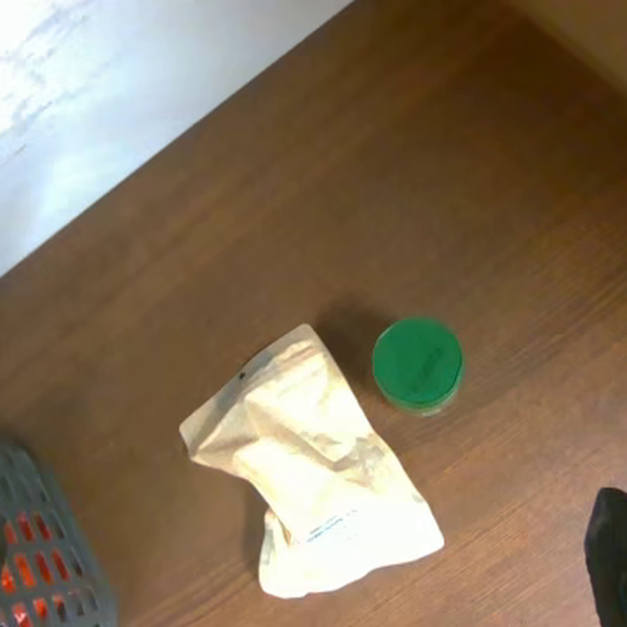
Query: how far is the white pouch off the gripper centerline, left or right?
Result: 1.9 cm to the left
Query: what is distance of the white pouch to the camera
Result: 47.1 cm
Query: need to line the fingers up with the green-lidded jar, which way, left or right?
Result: Right
